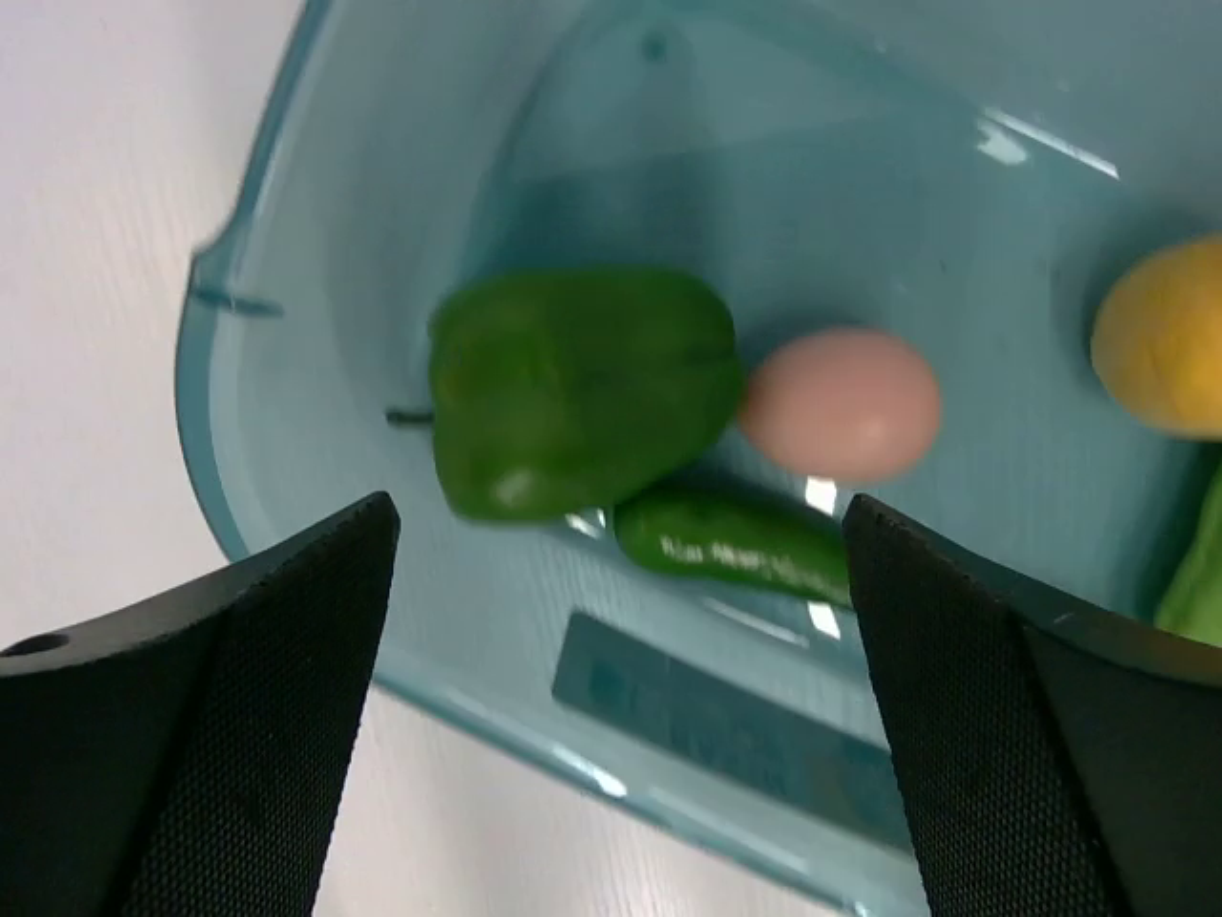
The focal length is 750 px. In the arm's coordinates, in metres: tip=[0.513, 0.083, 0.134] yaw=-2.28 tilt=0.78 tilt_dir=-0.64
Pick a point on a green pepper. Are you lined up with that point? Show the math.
Green pepper: pixel (579, 383)
Going straight down, the gripper lands at: (632, 495)
Offset right in the image: about -0.013 m
Offset up in the image: about 0.032 m
Image right, in the arm's axes = (cos(yaw), sin(yaw)) = (cos(-2.28), sin(-2.28)) = (-0.651, -0.759)
Image up, in the arm's axes = (-sin(yaw), cos(yaw)) = (0.759, -0.651)
Move = offset right * image right + offset up * image up = -0.013 * (-0.651, -0.759) + 0.032 * (0.759, -0.651) = (0.033, -0.011) m
Target = tip + move = (0.513, 0.083) + (0.033, -0.011) = (0.546, 0.072) m
Length of the move = sqrt(0.033^2 + (-0.011)^2) = 0.035 m
Lined up (within 0.02 m)? 0.035 >= 0.02, so no
